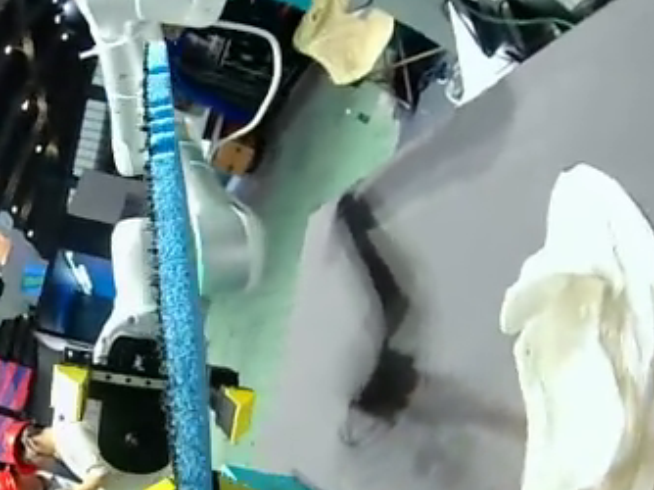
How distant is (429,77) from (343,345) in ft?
6.230

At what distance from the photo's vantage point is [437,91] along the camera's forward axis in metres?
2.054

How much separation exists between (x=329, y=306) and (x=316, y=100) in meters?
3.610

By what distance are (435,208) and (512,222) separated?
0.163 metres

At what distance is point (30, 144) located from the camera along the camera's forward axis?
4.889m

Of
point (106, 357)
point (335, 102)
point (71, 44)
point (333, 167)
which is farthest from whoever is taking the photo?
point (71, 44)

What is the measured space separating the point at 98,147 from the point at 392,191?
241.85 inches

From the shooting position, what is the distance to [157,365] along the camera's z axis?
280 millimetres

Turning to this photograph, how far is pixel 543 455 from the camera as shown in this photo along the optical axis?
0.754 feet

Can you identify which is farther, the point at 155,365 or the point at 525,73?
the point at 525,73

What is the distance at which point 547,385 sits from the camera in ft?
0.844

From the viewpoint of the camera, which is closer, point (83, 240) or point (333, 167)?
point (333, 167)

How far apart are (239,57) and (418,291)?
4.918m

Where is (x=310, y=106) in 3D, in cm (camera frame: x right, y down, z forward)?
(-11.2, -144.0, 417.5)

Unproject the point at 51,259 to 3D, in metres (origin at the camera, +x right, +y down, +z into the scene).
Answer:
(-3.939, 0.074, 5.074)

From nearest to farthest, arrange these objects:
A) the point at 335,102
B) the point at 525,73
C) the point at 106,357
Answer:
the point at 106,357 → the point at 525,73 → the point at 335,102

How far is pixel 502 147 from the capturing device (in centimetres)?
49.9

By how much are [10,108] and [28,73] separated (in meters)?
0.596

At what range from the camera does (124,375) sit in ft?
0.864

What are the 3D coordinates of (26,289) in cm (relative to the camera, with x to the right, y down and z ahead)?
(-416.1, 46.8, 468.5)

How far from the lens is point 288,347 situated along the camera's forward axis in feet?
3.100

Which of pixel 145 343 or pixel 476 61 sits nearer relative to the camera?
pixel 145 343

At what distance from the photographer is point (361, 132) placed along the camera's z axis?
9.339ft
